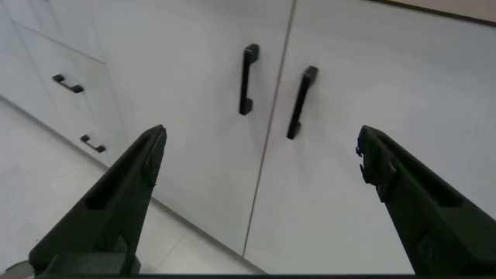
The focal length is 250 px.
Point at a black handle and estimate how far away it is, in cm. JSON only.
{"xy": [311, 73], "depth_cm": 27.3}
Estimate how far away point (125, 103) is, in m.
0.57
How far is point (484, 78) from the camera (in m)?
0.21
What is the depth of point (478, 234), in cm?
6.3
